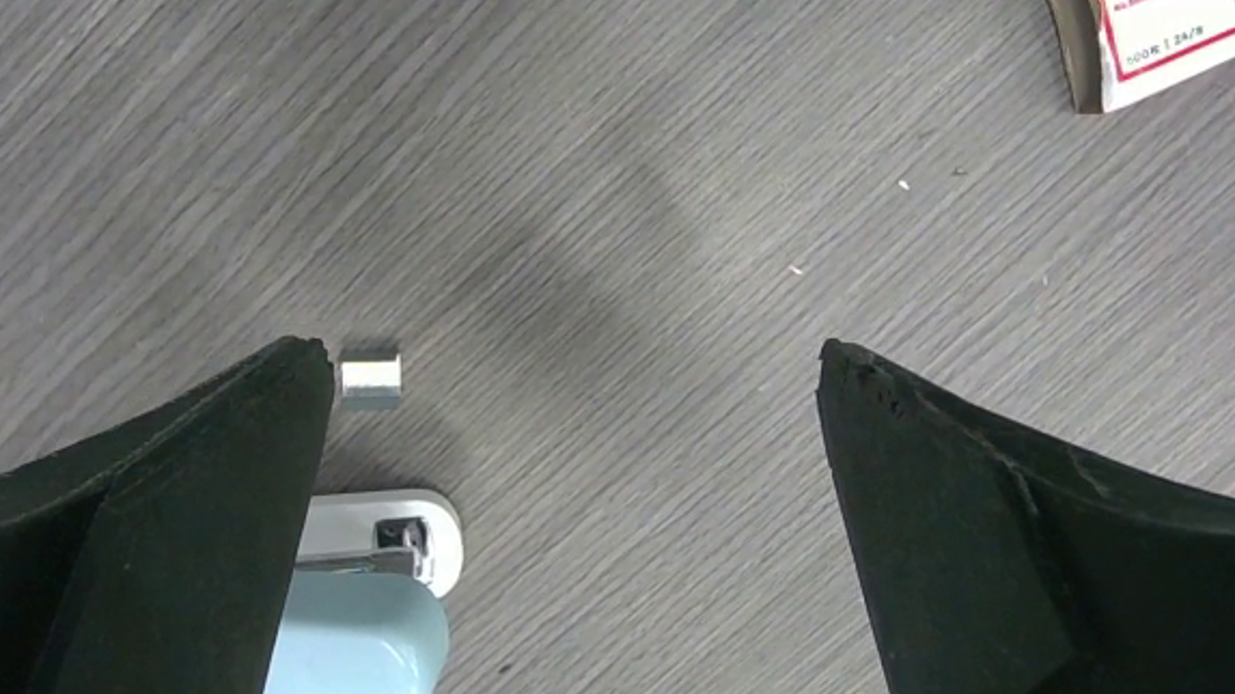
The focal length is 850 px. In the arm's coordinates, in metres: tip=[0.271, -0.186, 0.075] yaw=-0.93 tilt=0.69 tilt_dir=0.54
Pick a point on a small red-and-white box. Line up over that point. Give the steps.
Small red-and-white box: pixel (1182, 3)
Where the gripper would land: (551, 283)
Gap right in the picture ≈ 0.148 m
Gap up in the picture ≈ 0.068 m
Picture right, in the arm's axes = (cos(yaw), sin(yaw)) = (cos(-0.93), sin(-0.93)) = (0.598, -0.802)
Picture up, in the arm's axes = (-sin(yaw), cos(yaw)) = (0.802, 0.598)
Move = gap right × picture right + gap up × picture up = 0.148 × (0.598, -0.802) + 0.068 × (0.802, 0.598) = (0.143, -0.078) m
Target = tip + move = (0.271, -0.186) + (0.143, -0.078) = (0.414, -0.264) m
Length of the move = √(0.143² + (-0.078)²) = 0.163 m
Lined up already (within 0.02 m)? 0.163 ≥ 0.02, so no
